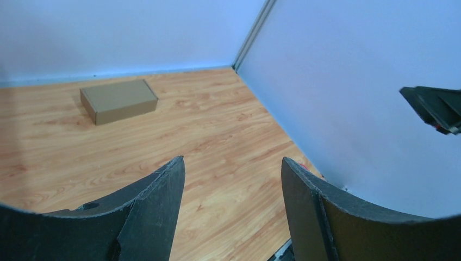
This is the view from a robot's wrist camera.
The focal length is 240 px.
[request] will need to grip the box at (114, 101), how wide is it
Use mm.
[reply] 106 mm
